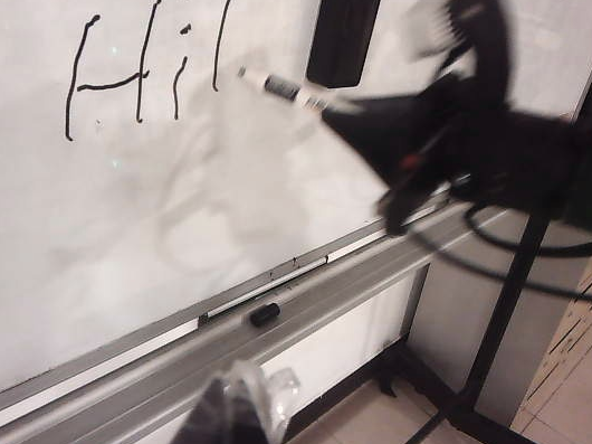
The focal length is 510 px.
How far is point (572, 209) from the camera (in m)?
0.261
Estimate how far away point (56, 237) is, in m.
0.362
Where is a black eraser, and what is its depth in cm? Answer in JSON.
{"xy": [351, 10], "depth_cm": 43.4}
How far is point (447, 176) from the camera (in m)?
0.292
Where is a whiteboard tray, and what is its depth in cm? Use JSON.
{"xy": [376, 270], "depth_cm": 65.7}
